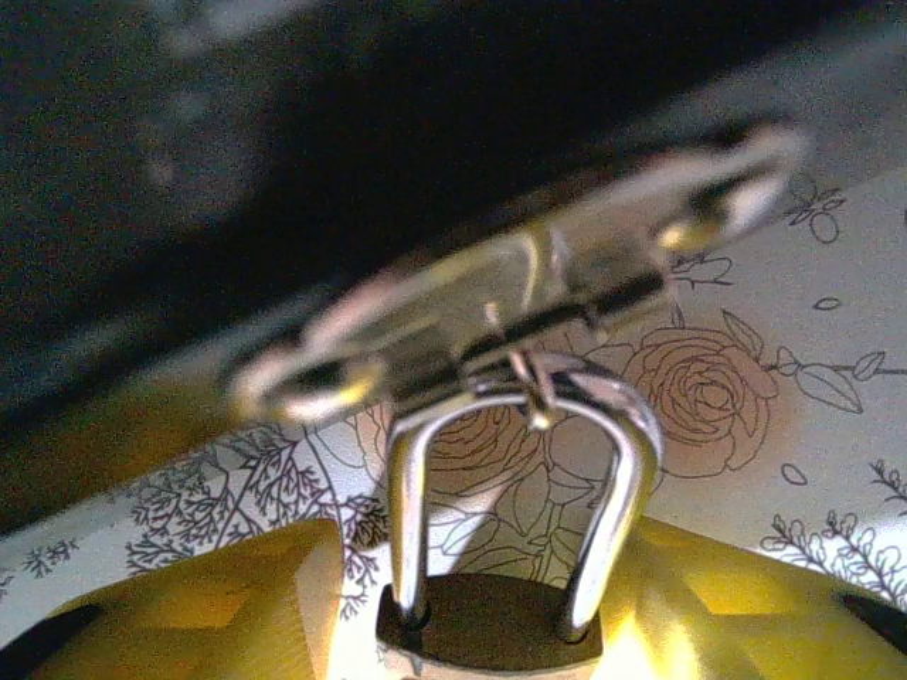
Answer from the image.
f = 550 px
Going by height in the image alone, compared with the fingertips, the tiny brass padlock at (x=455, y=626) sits lower.
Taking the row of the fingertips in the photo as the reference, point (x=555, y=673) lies below it.
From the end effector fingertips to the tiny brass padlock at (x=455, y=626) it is 0.013 m.
